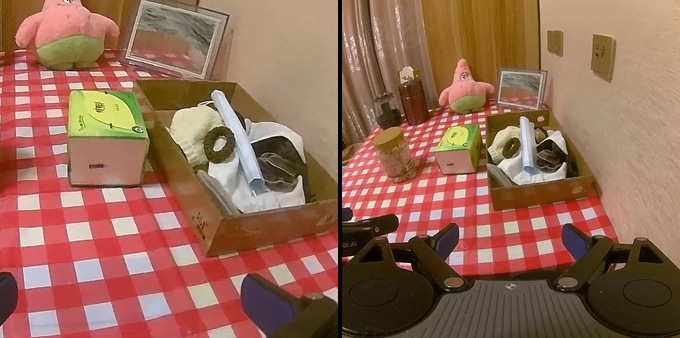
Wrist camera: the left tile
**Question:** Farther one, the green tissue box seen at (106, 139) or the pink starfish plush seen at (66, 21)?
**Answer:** The pink starfish plush is further.

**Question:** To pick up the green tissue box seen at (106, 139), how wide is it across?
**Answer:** 9.8 centimetres wide.

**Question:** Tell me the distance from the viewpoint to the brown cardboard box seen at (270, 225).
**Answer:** Close to 39.4 centimetres.

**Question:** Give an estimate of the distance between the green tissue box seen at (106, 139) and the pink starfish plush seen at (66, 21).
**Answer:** It's about 40.2 centimetres.

